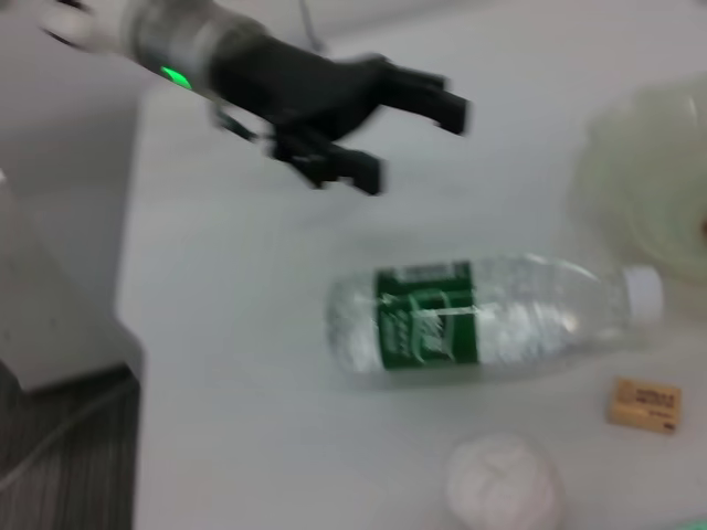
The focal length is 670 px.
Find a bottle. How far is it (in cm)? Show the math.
Pixel: (421, 326)
Edges: (327, 325), (661, 299)
Size in the image = sqrt((661 - 327)^2 + (325 - 299)^2) = 335 px
True size ≈ 18.8 cm
Depth = focal length * true size / size in the image = 670 * 18.8 / 335 = 37.6 cm
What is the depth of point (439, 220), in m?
0.50
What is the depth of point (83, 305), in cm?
114.3
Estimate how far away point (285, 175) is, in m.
0.59
